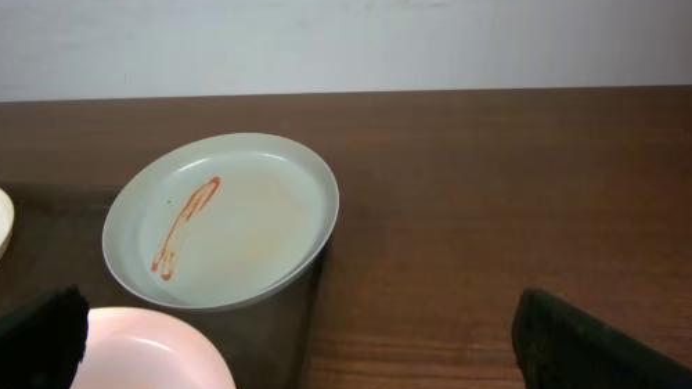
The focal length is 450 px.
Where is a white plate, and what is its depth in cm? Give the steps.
Pixel: (220, 222)
Edges: (107, 260), (335, 183)
Apparent size = √((335 − 107)² + (260 − 183)²) = 241 px
Real size ≈ 19.1 cm
Distance from the camera = focal length × real size ÷ apparent size = 450 × 19.1 ÷ 241 = 35.7 cm
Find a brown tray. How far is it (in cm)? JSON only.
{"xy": [50, 260], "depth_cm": 36.9}
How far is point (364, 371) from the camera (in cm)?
26.1
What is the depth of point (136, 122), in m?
0.592
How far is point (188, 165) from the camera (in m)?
0.426
